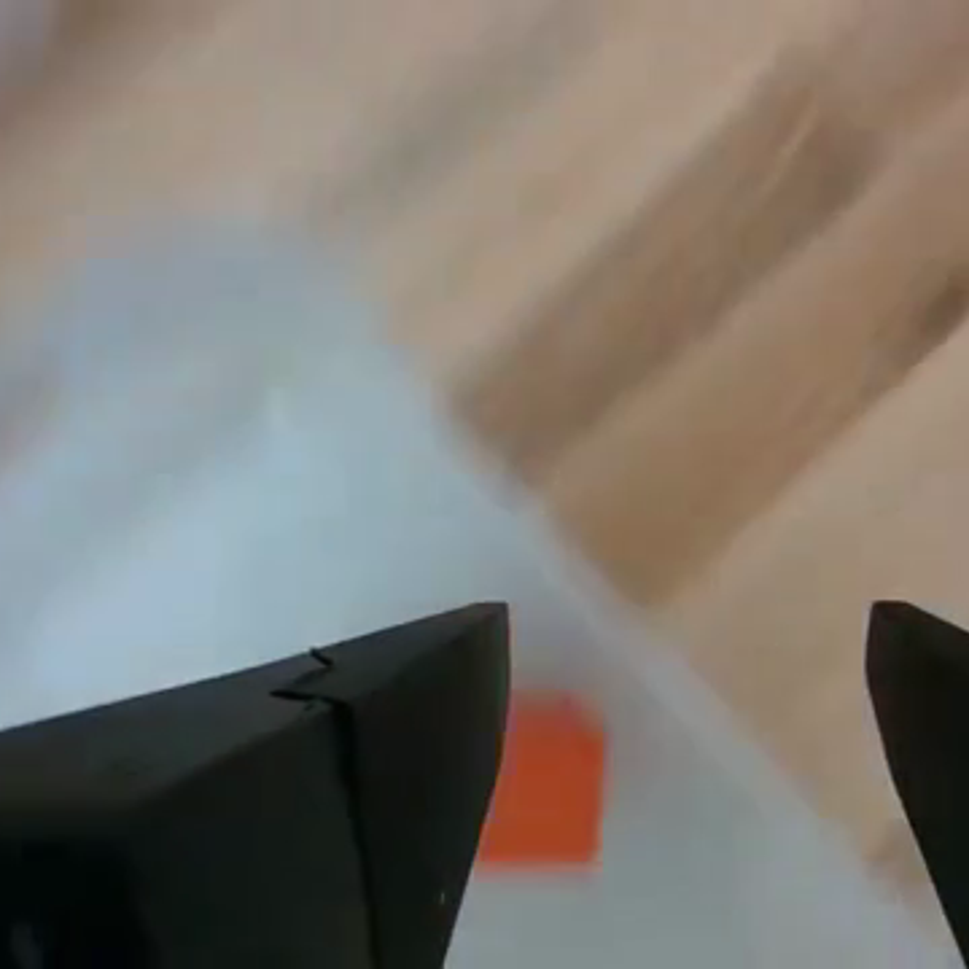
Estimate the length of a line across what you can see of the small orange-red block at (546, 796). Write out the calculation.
Physical span ≈ 4.0 cm
Edges: (535, 868), (563, 695)
Apparent span = sqrt((563 - 535)^2 + (868 - 695)^2) = 175 px
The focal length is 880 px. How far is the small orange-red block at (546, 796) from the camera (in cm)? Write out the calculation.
Depth = focal length * physical span / apparent span = 880 * 4.0 / 175 = 20.1 cm
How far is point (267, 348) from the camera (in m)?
0.205
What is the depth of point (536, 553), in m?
0.220
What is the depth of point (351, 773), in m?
0.066
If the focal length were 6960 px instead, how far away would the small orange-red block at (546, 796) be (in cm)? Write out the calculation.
Depth = focal length * physical span / apparent span = 6960 * 4.0 / 175 = 159.1 cm
